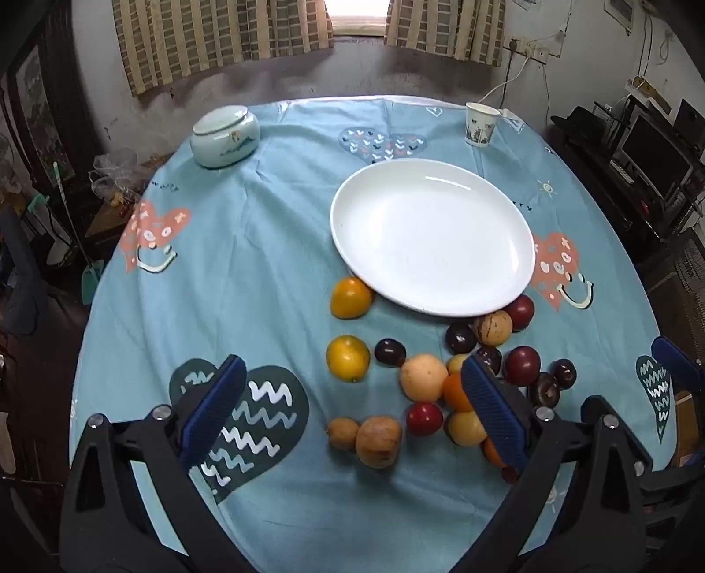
What's the distance to the spot at pixel x=388, y=398 from the camera position? Round it.
Answer: 23 centimetres.
Can you tell how far the spot at pixel x=231, y=213 is from the camera? Round it.
Answer: 35 centimetres.
How far off is the spot at pixel x=202, y=469 from the spot at pixel x=323, y=310? Round it.
Answer: 21 centimetres.
What distance is there between the spot at pixel x=186, y=165 and the spot at pixel x=420, y=336? Round it.
Answer: 51 centimetres.
Is the spot at pixel x=323, y=310 more remote from the camera than the spot at pixel x=396, y=343?
Answer: Yes.
